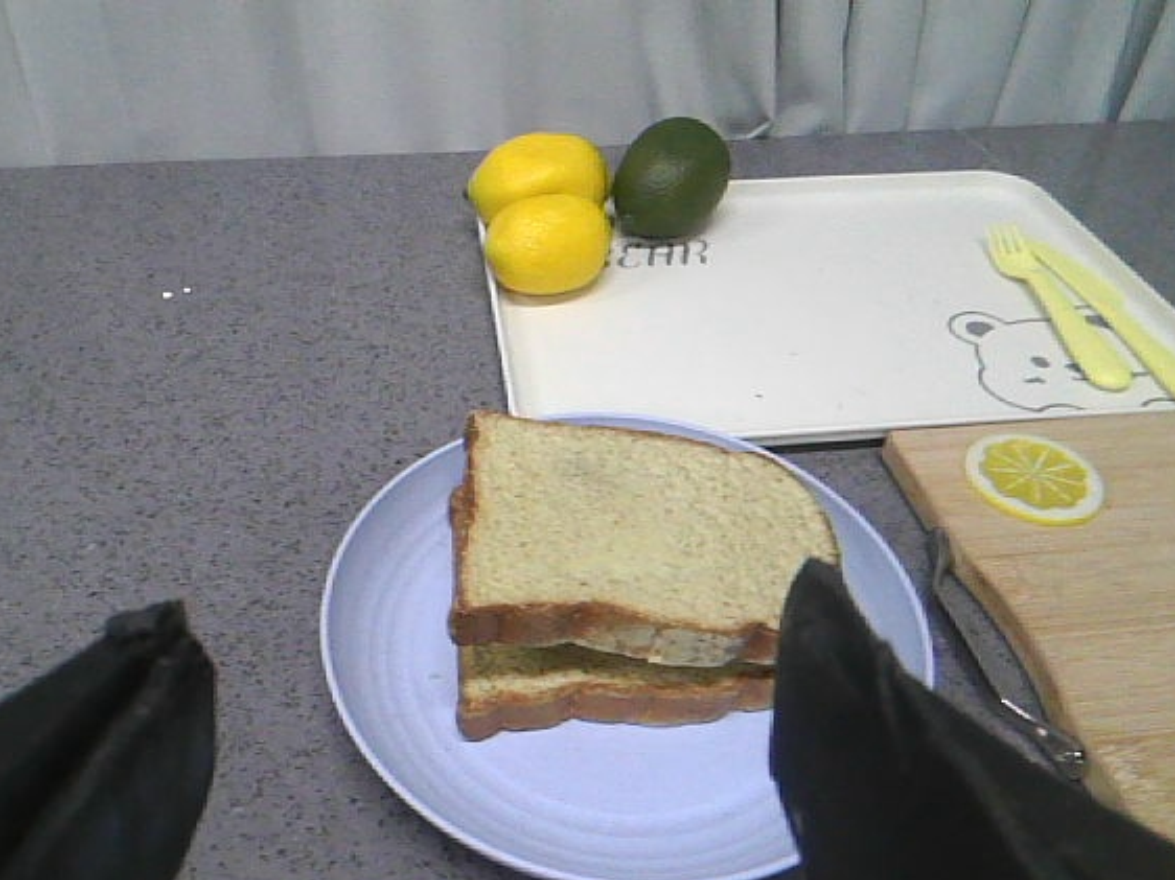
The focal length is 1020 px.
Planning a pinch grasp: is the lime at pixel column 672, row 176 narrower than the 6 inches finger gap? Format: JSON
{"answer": true}
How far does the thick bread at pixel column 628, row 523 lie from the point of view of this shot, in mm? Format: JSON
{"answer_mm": 379}
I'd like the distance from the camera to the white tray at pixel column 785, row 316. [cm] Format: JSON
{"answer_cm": 58.8}
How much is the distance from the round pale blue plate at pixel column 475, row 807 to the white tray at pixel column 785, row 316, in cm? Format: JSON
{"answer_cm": 35.6}
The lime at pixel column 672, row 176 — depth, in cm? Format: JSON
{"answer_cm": 61.3}
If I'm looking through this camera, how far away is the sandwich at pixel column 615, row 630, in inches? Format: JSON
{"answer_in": 13.6}
